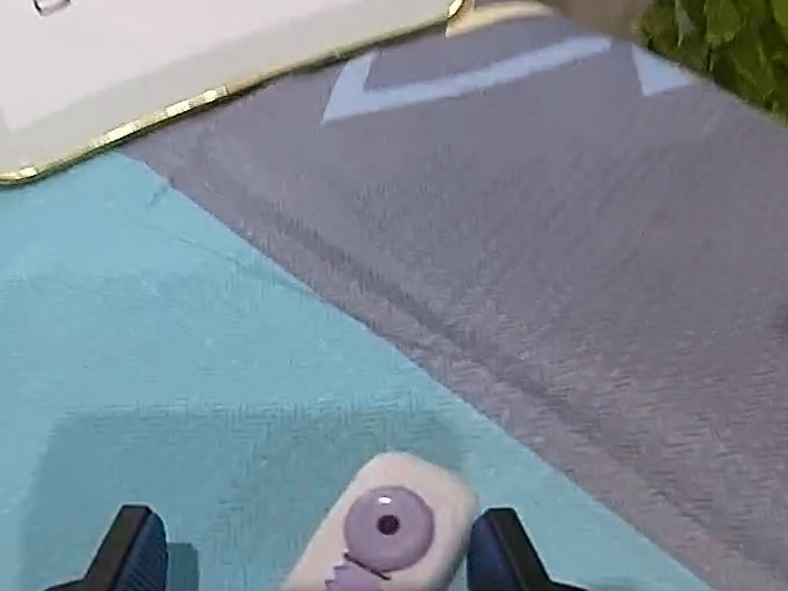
Question: Tell me the width of the lilac button at x=392, y=521 in the real world.
Answer: Approx. 1.5 cm

